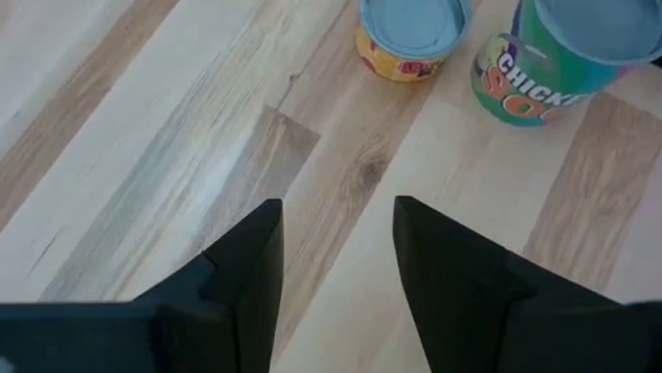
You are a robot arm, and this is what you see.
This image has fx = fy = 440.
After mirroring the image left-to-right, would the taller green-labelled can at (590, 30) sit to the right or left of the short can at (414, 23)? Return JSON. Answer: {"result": "left"}
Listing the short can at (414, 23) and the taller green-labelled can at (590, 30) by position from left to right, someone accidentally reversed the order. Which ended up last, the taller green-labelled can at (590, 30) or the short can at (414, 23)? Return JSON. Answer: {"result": "the short can"}
